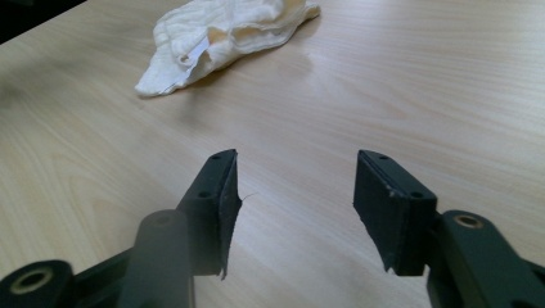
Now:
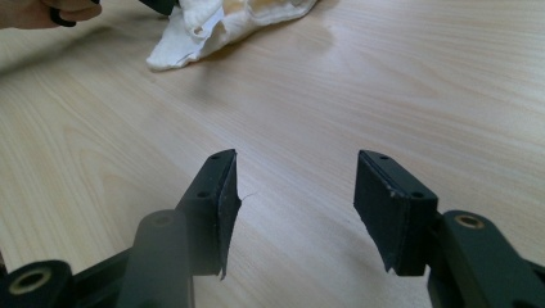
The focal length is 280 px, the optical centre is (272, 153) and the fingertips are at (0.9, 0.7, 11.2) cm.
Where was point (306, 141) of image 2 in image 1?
[288, 162]
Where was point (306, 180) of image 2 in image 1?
[289, 199]
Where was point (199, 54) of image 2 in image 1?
[186, 81]
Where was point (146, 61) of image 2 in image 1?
[135, 88]
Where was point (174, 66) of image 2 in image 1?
[162, 93]
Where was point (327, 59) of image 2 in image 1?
[306, 85]
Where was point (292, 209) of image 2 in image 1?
[277, 227]
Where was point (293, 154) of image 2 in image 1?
[276, 175]
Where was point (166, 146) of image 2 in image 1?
[155, 171]
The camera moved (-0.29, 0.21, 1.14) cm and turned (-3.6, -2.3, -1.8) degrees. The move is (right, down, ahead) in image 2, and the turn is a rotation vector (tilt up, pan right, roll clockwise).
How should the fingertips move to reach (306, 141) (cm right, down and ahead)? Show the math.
In image 1: (288, 162)
Lens distortion: small
With the camera's turn undone = (288, 162) rotated by (3.6, 2.3, 1.8) degrees = (299, 145)
Shift in x = 299 - 306 = -7 px, too small to triangulate
Depth: about 17.1 cm
Right of the camera = (x - centre x) * depth / focal length = (306 - 272) * 17.1 / 280 = 2.1 cm
Down from the camera = (y - centre y) * depth / focal length = (141 - 153) * 17.1 / 280 = -0.7 cm
From the fingertips = (right, down, depth) - fingertips = (2.1, -0.7, 17.1) - (0.9, 0.7, 11.2) = (1.2, -1.4, 5.9) cm
Between the fingers? no
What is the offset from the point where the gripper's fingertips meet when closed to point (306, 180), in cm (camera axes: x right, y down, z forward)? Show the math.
In image 1: (289, 199)
Lens distortion: small
With the camera's turn undone = (289, 199) rotated by (3.6, 2.3, 1.8) degrees = (299, 182)
Shift in x = 299 - 306 = -7 px, too small to triangulate
Depth: about 15.4 cm
Right of the camera = (x - centre x) * depth / focal length = (306 - 272) * 15.4 / 280 = 1.9 cm
Down from the camera = (y - centre y) * depth / focal length = (180 - 153) * 15.4 / 280 = 1.5 cm
From the fingertips = (right, down, depth) - fingertips = (1.9, 1.5, 15.4) - (0.9, 0.7, 11.2) = (1.0, 0.8, 4.2) cm
Between the fingers? no
